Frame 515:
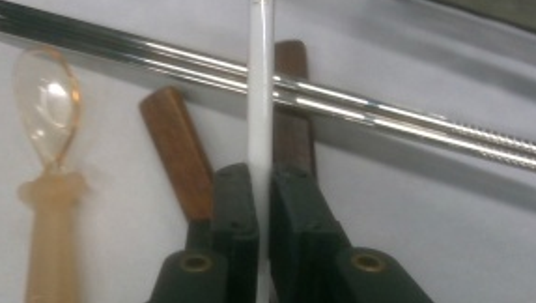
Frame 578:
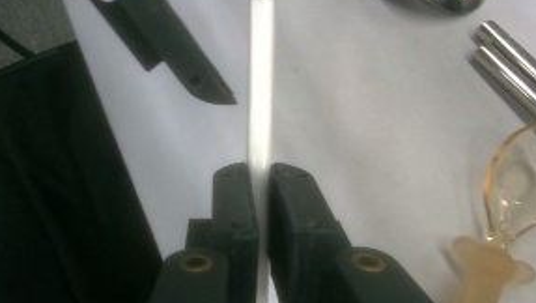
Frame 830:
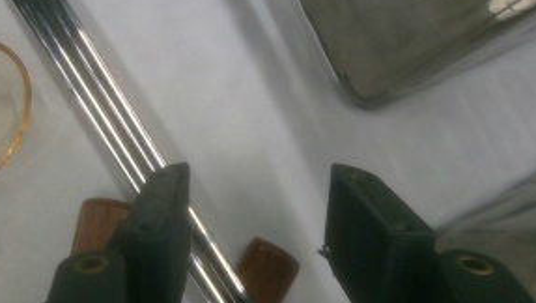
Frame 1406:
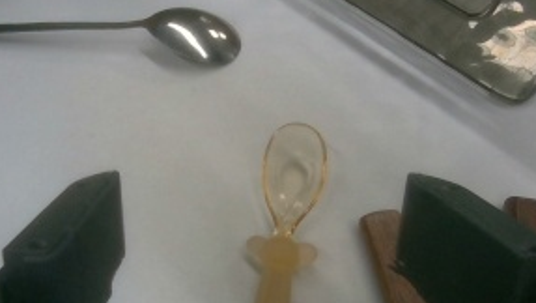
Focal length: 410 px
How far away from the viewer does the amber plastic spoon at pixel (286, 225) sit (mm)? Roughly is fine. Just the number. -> 167
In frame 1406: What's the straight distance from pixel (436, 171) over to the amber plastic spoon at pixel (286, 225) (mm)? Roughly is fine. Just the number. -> 73
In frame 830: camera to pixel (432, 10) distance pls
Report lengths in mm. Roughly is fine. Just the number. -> 92
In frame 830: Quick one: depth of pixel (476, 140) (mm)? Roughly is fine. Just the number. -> 149
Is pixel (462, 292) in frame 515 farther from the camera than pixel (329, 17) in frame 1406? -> no
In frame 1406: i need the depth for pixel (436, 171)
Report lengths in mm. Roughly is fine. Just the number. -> 189
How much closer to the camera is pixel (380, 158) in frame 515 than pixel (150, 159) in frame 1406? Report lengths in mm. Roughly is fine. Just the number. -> 43
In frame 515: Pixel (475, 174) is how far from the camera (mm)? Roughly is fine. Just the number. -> 140
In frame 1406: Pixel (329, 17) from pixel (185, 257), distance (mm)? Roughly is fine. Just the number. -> 159
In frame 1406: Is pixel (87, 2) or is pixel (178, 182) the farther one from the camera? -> pixel (87, 2)
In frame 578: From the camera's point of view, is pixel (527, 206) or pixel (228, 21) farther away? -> pixel (228, 21)
